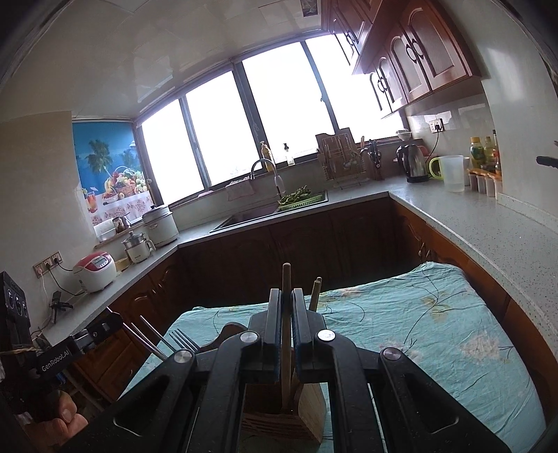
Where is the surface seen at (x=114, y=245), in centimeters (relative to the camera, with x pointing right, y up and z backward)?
(-137.2, -5.5, -134.5)

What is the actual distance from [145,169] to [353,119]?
2209 mm

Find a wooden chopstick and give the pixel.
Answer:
(286, 278)

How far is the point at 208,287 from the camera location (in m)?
1.50

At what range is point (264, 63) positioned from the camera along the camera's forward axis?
4.871 feet

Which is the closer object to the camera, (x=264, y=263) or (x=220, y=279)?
(x=264, y=263)

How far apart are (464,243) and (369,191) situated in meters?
0.81

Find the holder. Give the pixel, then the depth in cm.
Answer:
[314,408], 17.6 cm

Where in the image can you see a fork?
(184,340)

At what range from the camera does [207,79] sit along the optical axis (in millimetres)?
1573

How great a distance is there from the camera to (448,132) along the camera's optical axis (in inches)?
36.64

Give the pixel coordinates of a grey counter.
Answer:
(488, 229)

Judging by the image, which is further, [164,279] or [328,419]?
[164,279]

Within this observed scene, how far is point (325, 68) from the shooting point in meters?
1.43

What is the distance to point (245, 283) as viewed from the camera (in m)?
1.43

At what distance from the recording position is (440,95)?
647mm

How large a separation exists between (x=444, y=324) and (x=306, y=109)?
6.042 ft

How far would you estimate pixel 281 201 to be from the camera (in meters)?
1.40

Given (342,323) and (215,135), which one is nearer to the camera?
(342,323)

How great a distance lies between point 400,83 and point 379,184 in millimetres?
667

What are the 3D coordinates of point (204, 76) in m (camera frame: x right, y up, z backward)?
(-0.780, 1.601, -1.557)
